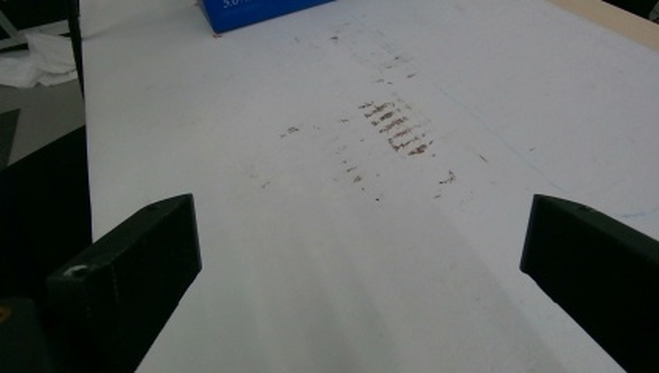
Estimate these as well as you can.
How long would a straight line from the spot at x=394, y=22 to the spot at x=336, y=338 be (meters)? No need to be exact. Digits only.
0.34
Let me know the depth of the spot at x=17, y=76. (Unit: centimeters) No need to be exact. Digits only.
144
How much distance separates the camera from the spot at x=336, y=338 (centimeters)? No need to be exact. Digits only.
18
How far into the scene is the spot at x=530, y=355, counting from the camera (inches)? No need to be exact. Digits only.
7
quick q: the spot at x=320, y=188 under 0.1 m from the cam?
no
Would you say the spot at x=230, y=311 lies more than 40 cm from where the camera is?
no
